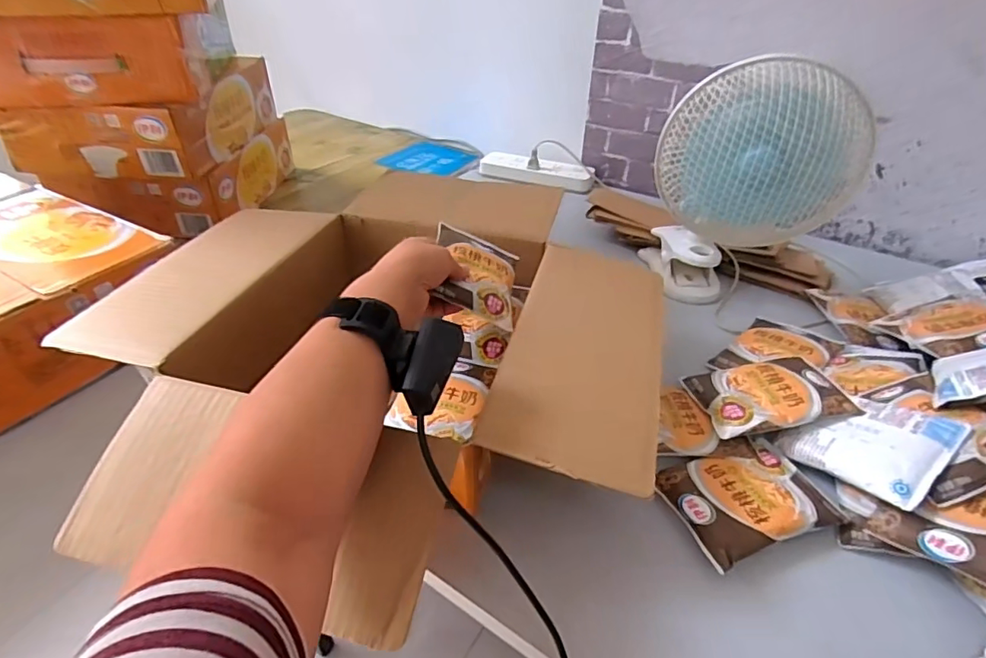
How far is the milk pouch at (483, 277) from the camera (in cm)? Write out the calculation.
Edge pixels: (439, 222), (512, 331)
Physical span ≈ 13.8 cm
Apparent span = √((512 - 439)² + (331 - 222)²) = 131 px
Focal length ≈ 530 px
Depth = focal length × physical span / apparent span = 530 × 13.8 / 131 = 55.8 cm
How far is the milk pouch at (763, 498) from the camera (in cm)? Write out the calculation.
Edge pixels: (656, 478), (847, 520)
Physical span ≈ 16.9 cm
Apparent span = √((847 - 656)² + (520 - 478)²) = 196 px
Depth = focal length × physical span / apparent span = 530 × 16.9 / 196 = 45.7 cm
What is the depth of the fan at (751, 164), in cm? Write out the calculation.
Edge pixels: (654, 153), (874, 153)
Physical span ≈ 26.4 cm
Apparent span = 874 - 654 = 220 px
Depth = focal length × physical span / apparent span = 530 × 26.4 / 220 = 63.6 cm
